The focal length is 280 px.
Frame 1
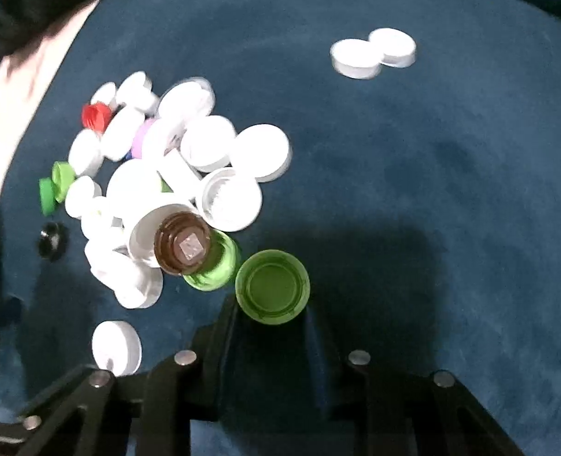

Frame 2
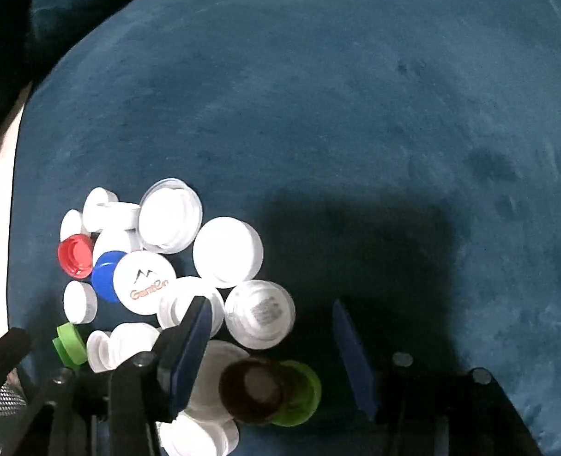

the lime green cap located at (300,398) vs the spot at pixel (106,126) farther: the spot at pixel (106,126)
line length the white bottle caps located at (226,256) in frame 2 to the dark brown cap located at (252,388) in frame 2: 2.3 inches
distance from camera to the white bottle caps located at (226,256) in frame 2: 4.8 inches
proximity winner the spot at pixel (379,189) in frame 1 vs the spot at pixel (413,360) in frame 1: the spot at pixel (413,360) in frame 1
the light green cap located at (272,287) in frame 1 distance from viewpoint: 4.4 inches
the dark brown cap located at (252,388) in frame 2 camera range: 4.0 inches
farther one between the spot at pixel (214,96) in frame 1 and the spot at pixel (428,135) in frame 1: the spot at pixel (214,96) in frame 1
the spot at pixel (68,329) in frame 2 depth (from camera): 5.4 inches
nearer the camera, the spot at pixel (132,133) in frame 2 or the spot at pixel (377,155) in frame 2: the spot at pixel (377,155) in frame 2
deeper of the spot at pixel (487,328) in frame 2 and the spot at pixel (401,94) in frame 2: the spot at pixel (401,94) in frame 2
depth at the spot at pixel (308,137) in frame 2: 5.3 inches
